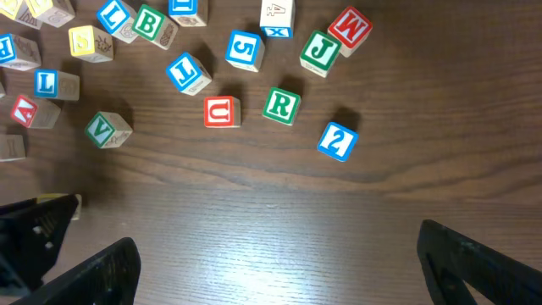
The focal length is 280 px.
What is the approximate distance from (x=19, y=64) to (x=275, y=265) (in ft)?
1.261

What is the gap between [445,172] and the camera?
27.3 cm

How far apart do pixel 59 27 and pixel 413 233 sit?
0.472m

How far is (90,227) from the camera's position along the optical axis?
343 mm

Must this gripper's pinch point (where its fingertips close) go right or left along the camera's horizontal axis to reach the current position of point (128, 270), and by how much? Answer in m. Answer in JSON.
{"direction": "left", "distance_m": 0.046}

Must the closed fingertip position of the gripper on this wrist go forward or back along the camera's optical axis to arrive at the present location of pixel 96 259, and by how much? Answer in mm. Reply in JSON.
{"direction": "back", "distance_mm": 18}

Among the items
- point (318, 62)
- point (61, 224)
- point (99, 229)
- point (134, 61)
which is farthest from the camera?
point (99, 229)

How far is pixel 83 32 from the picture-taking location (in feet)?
0.968

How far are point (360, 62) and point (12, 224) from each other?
35.6 cm

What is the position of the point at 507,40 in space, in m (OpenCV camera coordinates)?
(0.227, -0.105, 0.258)

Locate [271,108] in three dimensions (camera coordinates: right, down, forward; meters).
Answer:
(0.003, -0.041, 0.267)

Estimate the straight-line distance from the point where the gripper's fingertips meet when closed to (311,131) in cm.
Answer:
21.0

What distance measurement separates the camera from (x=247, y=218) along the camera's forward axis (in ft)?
1.015

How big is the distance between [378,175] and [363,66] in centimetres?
11.3

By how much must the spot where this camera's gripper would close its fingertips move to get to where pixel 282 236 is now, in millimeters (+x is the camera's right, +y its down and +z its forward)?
(16, 60, 209)

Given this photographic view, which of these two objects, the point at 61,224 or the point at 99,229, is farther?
the point at 99,229

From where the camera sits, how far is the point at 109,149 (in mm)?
332

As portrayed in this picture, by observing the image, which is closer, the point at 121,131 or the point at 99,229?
the point at 121,131

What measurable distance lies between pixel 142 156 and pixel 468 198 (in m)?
0.356

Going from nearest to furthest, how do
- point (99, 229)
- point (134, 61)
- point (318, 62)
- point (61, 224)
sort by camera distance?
1. point (318, 62)
2. point (61, 224)
3. point (134, 61)
4. point (99, 229)

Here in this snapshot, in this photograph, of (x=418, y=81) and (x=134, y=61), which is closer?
(x=418, y=81)

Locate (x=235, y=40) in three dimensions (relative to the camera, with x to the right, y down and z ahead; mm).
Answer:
(-33, -109, 269)

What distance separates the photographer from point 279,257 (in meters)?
0.306

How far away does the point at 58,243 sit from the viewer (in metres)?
0.277

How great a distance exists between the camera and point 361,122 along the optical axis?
0.284m

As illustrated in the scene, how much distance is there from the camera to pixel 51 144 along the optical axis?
34.5 centimetres

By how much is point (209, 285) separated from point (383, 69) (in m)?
0.306
